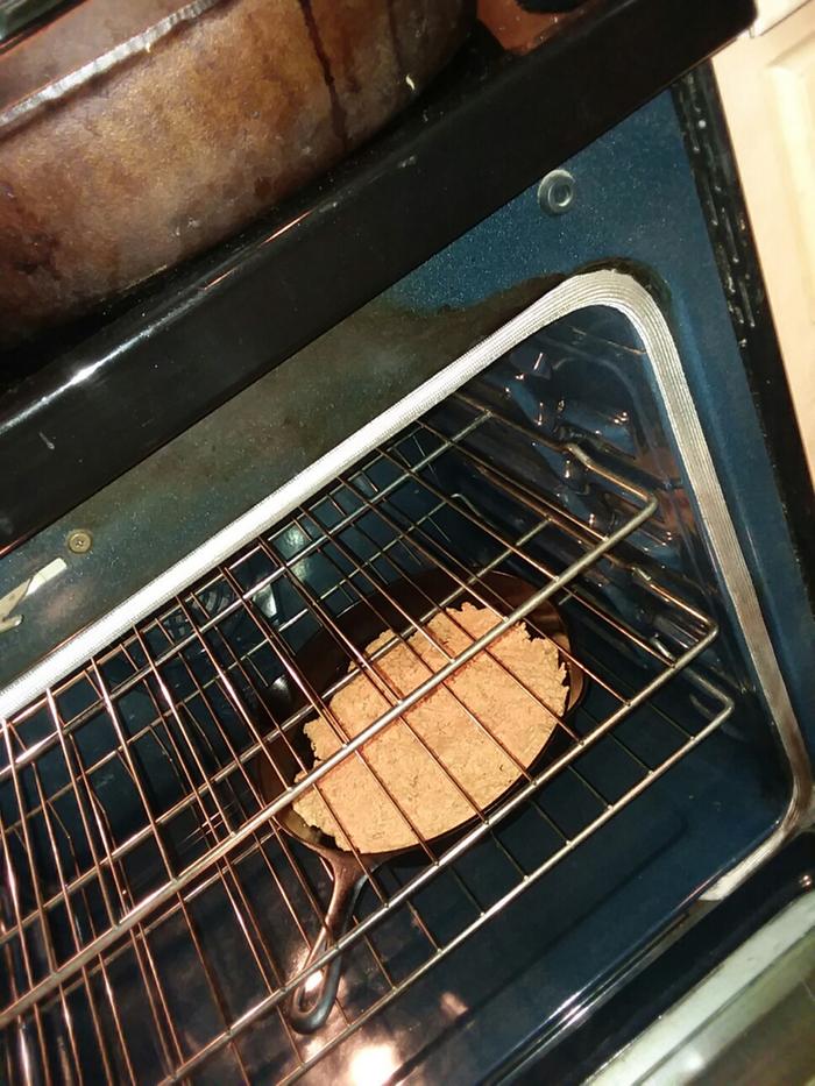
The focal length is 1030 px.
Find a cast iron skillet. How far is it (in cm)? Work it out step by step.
Pixel: (328, 672)
Opposite edges: (286, 1014), (447, 577)
Apparent span = √((447 - 286)² + (1014 - 577)²) = 466 px
Physical span ≈ 33.6 cm
Depth = focal length · physical span / apparent span = 1030 · 33.6 / 466 = 74.3 cm
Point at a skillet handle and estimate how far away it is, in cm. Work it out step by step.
Pixel: (328, 977)
Opposite edges: (302, 1033), (354, 863)
Apparent span = √((354 - 302)² + (1033 - 863)²) = 178 px
Physical span ≈ 11.0 cm
Depth = focal length · physical span / apparent span = 1030 · 11.0 / 178 = 63.7 cm
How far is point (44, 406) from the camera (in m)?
0.39
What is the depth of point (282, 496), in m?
0.45
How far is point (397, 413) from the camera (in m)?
0.46
